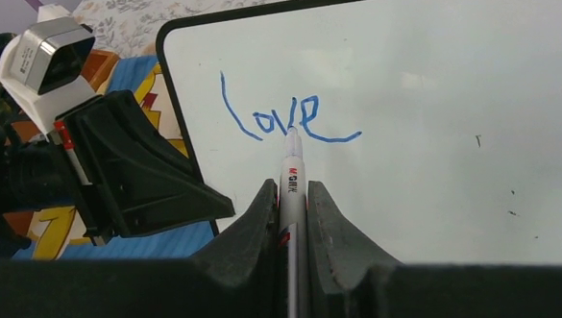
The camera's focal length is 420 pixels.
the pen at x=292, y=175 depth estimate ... 14.5 cm
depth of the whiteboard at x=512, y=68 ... 19.4 cm
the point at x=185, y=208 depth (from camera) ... 30.8 cm
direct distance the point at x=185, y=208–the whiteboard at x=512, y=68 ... 22.9 cm
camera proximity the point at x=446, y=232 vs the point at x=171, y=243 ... the point at x=446, y=232
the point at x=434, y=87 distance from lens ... 21.2 cm
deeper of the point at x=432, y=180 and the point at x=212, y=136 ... the point at x=212, y=136
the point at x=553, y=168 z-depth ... 20.7 cm
